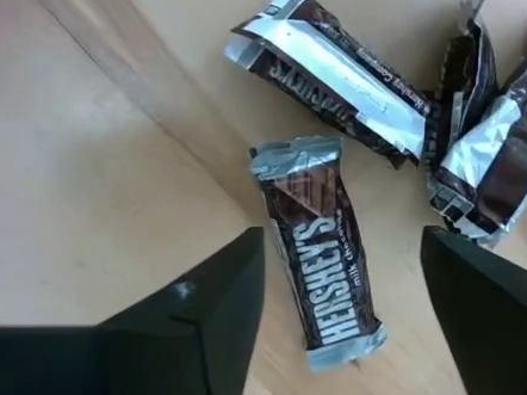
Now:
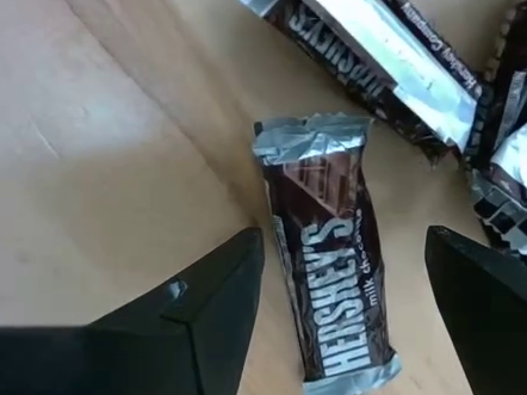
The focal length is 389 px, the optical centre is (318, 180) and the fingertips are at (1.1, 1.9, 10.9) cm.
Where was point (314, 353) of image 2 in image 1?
[312, 327]
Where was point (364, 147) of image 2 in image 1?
[339, 159]
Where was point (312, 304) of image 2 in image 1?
[307, 287]
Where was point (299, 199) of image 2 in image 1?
[289, 205]
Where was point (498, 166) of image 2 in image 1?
[446, 169]
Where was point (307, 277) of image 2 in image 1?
[301, 266]
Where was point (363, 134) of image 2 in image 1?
[337, 149]
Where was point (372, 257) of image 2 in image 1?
[354, 246]
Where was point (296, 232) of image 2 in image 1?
[289, 231]
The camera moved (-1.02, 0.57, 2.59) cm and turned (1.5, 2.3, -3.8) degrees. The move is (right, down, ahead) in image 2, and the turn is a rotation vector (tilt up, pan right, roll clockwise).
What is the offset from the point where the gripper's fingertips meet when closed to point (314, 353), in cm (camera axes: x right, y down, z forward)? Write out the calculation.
In image 1: (312, 327)
Lens distortion: small
Corrected for the turn = (312, 327) rotated by (-1.5, -2.3, 3.8) degrees = (286, 338)
Disparity in x = 286 − 314 = -28 px
Pixels from centre = 286 − 318 = -32 px
Depth = (focal length × move right − pixels from centre × move ahead) / disparity = (389 × (-1.02) − (-32) × 2.59) / (-28) = (-396.78 − (-82.88)) / (-28) = -313.9 / (-28) = 11.2 cm
Right of the camera = (x − centre x) × depth / focal length = (314 − 318) × 11.2 / 389 = -0.1 cm
Down from the camera = (y − centre y) × depth / focal length = (353 − 180) × 11.2 / 389 = 5.0 cm
Offset = (right, down, depth) − fingertips = (-0.1, 5.0, 11.2) − (1.1, 1.9, 10.9) = (-1.2, 3.1, 0.3) cm
Between the fingers? no
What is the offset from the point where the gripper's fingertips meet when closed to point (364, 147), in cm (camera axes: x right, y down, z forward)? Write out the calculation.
In image 1: (339, 159)
Lens distortion: small
Corrected for the turn = (339, 159) rotated by (-1.5, -2.3, 3.8) degrees = (324, 170)
Disparity in x = 324 − 364 = -40 px
Pixels from centre = 324 − 318 = 6 px
Depth = (focal length × move right − pixels from centre × move ahead) / disparity = (389 × (-1.02) − 6 × 2.59) / (-40) = (-396.78 − 15.54) / (-40) = -412.32 / (-40) = 10.3 cm
Right of the camera = (x − centre x) × depth / focal length = (364 − 318) × 10.3 / 389 = 1.2 cm
Down from the camera = (y − centre y) × depth / focal length = (147 − 180) × 10.3 / 389 = -0.9 cm
Offset = (right, down, depth) − fingertips = (1.2, -0.9, 10.3) − (1.1, 1.9, 10.9) = (0.1, -2.8, -0.6) cm
Between the fingers? no
